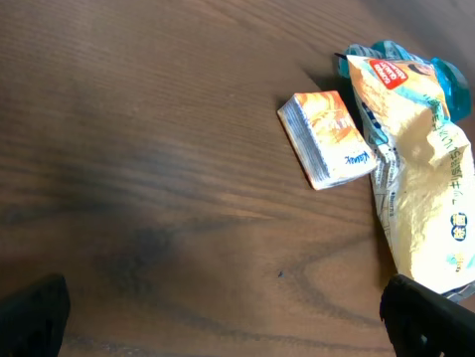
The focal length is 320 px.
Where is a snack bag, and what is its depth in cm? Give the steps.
Pixel: (424, 177)
Edge pixels: (400, 60), (446, 290)
Apparent size = sqrt((446 - 400)**2 + (290 - 60)**2) = 235 px
Real size ~ 17.4 cm
Distance = focal length * real size / apparent size = 320 * 17.4 / 235 = 23.7 cm
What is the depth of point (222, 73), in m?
0.25
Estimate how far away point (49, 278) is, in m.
0.09
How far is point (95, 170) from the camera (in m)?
0.18
